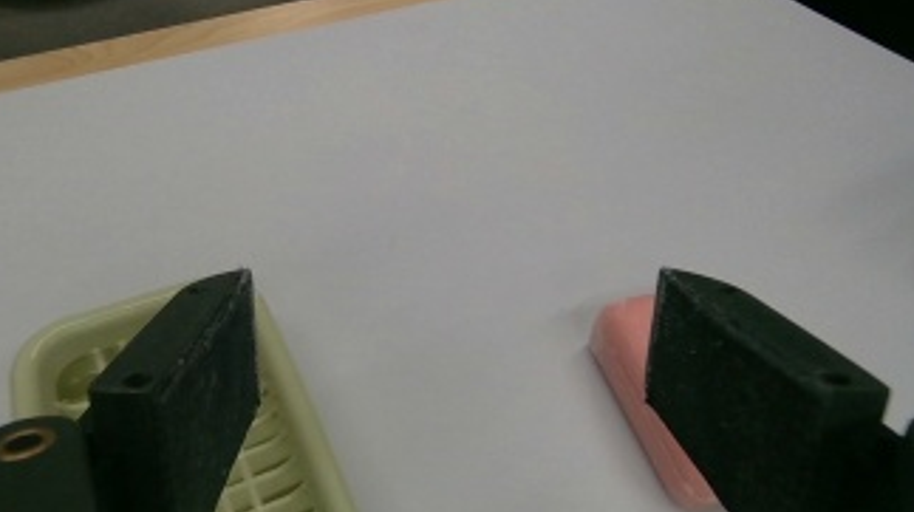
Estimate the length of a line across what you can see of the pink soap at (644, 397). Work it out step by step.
Real span ~ 7.4 cm
Endpoints: (614, 303), (679, 505)
Apparent span = sqrt((679 - 614)**2 + (505 - 303)**2) = 212 px
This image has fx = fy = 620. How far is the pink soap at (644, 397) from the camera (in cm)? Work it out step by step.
Depth = focal length * real span / apparent span = 620 * 7.4 / 212 = 21.6 cm
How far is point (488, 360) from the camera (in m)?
0.248
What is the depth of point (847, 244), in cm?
30.2
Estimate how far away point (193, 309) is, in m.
0.086
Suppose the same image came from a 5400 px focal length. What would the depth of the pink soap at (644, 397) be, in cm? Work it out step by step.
Depth = focal length * real span / apparent span = 5400 * 7.4 / 212 = 188.5 cm
